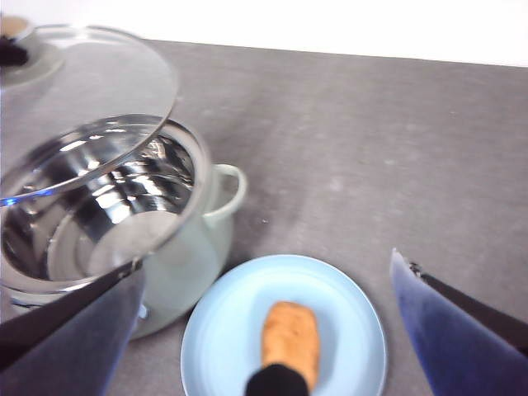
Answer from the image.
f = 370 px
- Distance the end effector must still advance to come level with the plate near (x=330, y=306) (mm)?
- approximately 220 millimeters
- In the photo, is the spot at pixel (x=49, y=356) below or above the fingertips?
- below
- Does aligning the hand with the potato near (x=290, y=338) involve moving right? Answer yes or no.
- yes
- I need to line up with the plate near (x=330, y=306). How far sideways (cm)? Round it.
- 7 centimeters right
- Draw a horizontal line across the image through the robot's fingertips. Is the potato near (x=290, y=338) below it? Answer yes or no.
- yes
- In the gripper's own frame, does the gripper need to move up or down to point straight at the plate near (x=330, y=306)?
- down
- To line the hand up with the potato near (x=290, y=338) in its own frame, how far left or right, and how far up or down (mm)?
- 19 millimeters right, then 169 millimeters down
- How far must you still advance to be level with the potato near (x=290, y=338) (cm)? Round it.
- approximately 15 centimeters
